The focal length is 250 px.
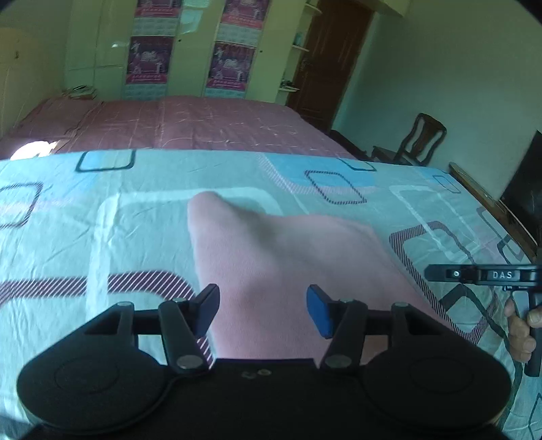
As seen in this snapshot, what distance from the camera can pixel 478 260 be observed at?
0.398 m

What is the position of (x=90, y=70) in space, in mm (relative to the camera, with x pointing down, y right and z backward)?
(-1360, -1495, -1429)

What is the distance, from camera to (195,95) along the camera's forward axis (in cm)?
200.2

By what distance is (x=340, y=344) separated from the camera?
6.8 centimetres

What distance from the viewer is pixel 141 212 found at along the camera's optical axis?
0.279 meters

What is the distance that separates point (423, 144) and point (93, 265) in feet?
9.015

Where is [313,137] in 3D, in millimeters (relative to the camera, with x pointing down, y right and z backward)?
(-522, 269, -1335)

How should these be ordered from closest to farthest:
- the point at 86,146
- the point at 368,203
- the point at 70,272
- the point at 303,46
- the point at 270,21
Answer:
1. the point at 70,272
2. the point at 368,203
3. the point at 86,146
4. the point at 270,21
5. the point at 303,46

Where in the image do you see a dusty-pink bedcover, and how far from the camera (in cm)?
(190, 125), 108.6 cm

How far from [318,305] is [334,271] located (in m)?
0.155

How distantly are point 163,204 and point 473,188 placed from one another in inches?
83.31

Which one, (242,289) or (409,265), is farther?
(409,265)

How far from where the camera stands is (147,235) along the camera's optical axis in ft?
0.842

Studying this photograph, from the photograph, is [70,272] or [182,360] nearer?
[182,360]

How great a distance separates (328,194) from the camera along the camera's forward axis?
0.424 m

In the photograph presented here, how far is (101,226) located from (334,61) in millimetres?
3400

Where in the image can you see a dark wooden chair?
[420, 139]

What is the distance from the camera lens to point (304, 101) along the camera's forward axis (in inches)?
114.70

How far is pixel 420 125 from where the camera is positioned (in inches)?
82.70
